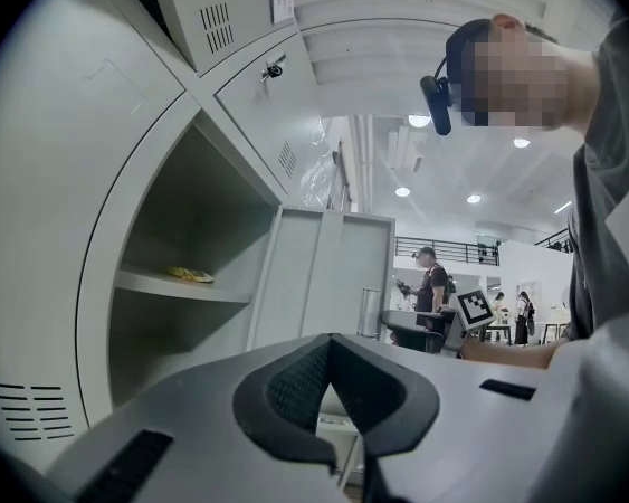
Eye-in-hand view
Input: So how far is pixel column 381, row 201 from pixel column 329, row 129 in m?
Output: 4.568 m.
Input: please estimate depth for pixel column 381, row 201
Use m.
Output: 5.908 m.
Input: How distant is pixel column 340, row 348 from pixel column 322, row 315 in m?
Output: 0.254 m.
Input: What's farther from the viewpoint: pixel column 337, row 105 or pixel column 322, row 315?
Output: Pixel column 337, row 105.
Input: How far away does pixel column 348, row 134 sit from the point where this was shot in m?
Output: 3.460 m.
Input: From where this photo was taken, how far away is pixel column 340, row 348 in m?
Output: 0.093 m.
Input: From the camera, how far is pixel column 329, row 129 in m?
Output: 1.981 m.
